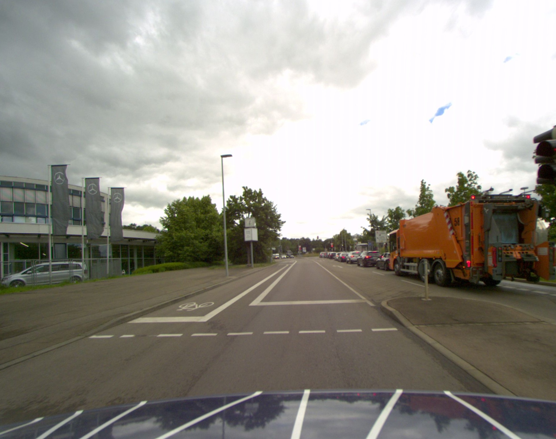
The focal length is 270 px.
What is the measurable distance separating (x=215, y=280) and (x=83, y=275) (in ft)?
36.3

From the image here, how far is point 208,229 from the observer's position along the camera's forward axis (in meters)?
44.5

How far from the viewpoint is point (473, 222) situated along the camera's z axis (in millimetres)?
8643

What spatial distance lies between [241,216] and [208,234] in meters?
11.9

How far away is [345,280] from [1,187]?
44105mm

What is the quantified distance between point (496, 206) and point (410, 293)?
4.28 m

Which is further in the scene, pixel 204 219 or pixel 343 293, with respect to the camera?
pixel 204 219

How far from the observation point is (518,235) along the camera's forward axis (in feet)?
28.0

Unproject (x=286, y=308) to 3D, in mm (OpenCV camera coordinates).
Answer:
(307, 2730, 8141)

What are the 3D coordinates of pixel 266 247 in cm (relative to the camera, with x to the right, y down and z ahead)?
(-144, 424, 4080)

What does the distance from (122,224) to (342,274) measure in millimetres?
18396

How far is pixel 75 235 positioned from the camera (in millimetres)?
31094

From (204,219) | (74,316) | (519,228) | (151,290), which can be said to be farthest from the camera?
(204,219)

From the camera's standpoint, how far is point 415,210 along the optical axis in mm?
24411

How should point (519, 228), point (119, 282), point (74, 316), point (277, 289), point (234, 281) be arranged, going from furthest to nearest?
point (119, 282)
point (234, 281)
point (277, 289)
point (519, 228)
point (74, 316)

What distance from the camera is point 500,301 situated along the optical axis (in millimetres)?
7581

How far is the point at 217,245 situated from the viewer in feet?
141

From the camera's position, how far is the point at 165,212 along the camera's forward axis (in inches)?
1471

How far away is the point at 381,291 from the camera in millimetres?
10603

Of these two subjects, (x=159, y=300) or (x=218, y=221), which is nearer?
(x=159, y=300)

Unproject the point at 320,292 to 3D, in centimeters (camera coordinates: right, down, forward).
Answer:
(180, 305, 1091)

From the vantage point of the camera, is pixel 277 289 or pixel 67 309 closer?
pixel 67 309

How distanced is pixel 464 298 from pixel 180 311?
30.2 ft
